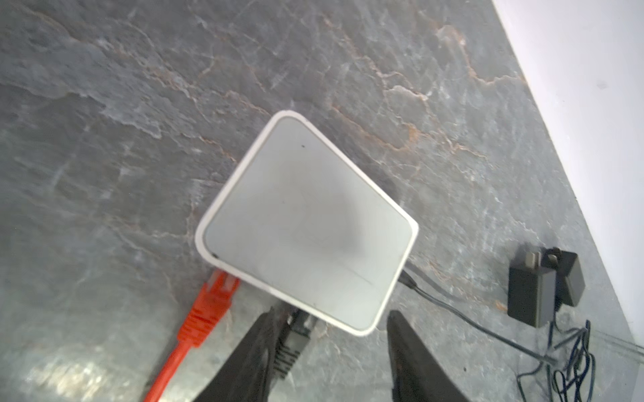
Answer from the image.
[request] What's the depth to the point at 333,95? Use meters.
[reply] 0.14 m
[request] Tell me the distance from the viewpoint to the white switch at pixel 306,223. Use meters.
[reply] 0.11 m
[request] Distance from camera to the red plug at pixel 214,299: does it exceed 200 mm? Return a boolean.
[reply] false
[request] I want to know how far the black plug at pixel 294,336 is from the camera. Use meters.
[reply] 0.12 m
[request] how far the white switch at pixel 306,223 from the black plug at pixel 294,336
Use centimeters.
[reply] 6 cm
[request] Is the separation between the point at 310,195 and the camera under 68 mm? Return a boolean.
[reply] false
